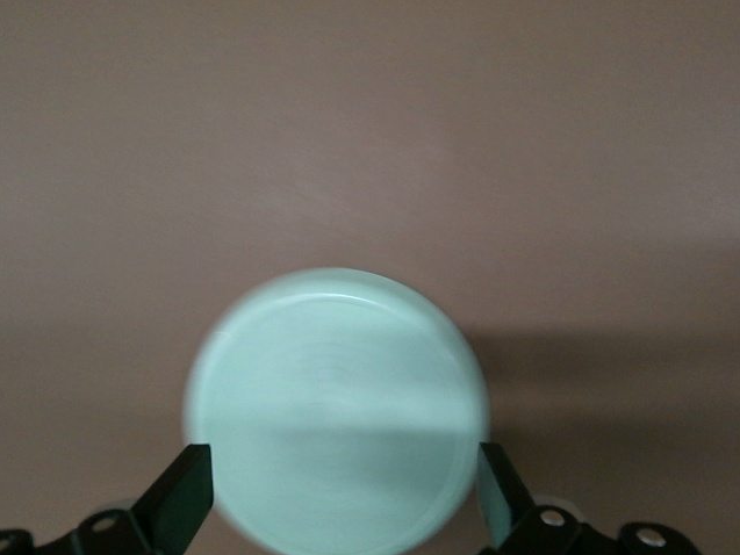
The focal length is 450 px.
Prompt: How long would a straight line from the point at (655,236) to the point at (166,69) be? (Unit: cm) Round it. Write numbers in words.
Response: Thirty centimetres.

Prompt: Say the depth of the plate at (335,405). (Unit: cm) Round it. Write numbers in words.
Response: Twenty-five centimetres.

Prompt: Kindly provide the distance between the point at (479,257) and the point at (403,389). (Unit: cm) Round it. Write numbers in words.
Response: Nine centimetres.

